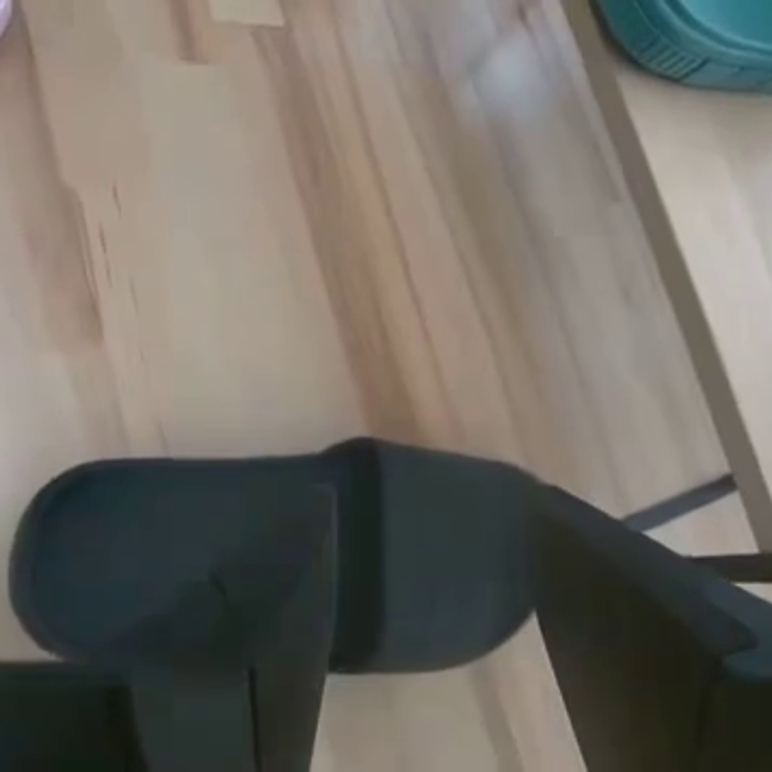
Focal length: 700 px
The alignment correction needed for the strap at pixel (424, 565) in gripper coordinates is 0.8 cm to the right and 10.1 cm down.
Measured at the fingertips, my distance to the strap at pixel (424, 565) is 16.5 cm.
